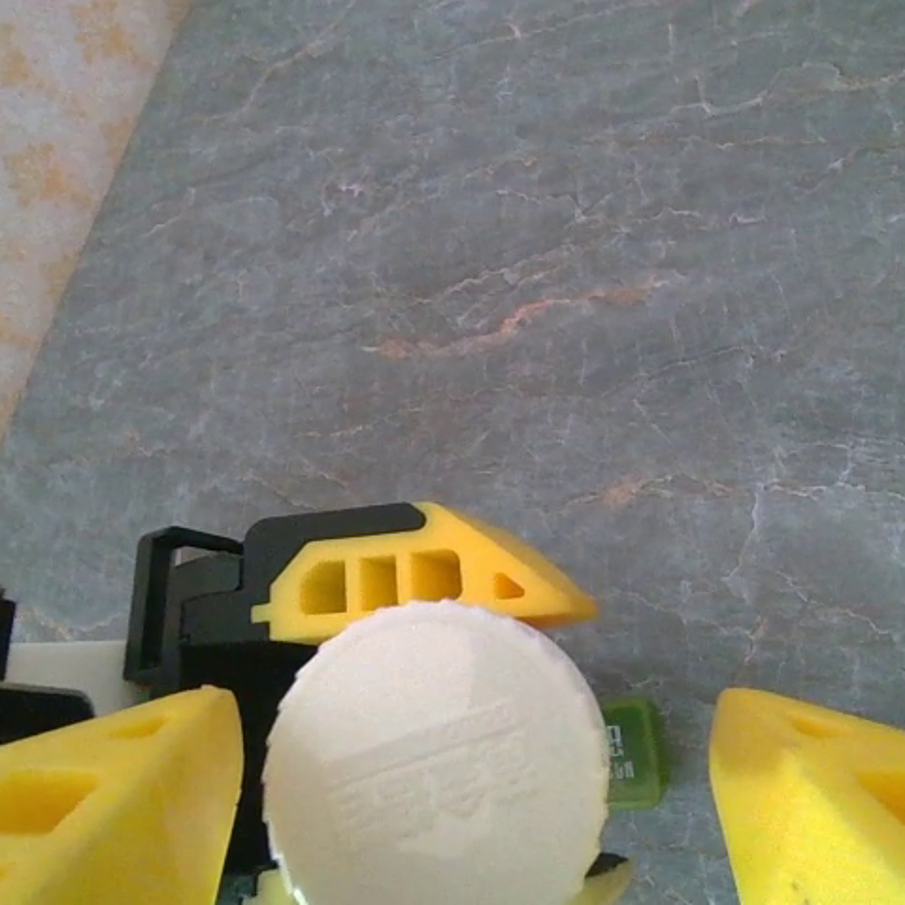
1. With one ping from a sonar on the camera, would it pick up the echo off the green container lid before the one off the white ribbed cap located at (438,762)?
no
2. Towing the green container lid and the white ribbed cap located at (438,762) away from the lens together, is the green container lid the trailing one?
no
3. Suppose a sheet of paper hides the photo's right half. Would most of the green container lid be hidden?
yes
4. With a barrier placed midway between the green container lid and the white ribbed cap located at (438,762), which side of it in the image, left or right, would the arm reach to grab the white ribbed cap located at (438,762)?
left
